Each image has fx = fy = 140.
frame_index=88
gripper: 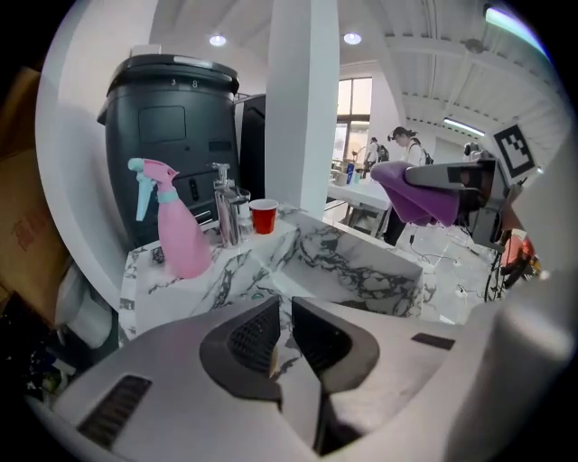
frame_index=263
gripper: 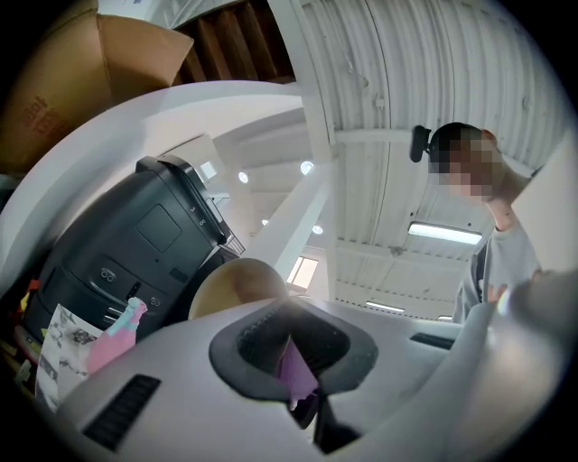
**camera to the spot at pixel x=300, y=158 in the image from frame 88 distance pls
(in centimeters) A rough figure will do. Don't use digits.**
forty-five centimetres

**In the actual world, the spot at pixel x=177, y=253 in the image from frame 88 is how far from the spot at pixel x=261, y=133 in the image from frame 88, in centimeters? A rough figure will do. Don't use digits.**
seventy-six centimetres

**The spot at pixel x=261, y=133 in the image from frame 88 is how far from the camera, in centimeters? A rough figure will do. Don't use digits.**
sixty-six centimetres

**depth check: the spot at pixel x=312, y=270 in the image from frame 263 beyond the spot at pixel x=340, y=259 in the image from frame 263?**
yep

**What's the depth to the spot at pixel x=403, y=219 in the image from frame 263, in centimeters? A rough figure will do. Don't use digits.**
one hundred seventy centimetres

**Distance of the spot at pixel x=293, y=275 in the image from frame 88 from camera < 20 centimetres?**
nope

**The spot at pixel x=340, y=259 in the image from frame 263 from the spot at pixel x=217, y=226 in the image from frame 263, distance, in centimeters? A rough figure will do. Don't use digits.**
two hundred ninety-seven centimetres

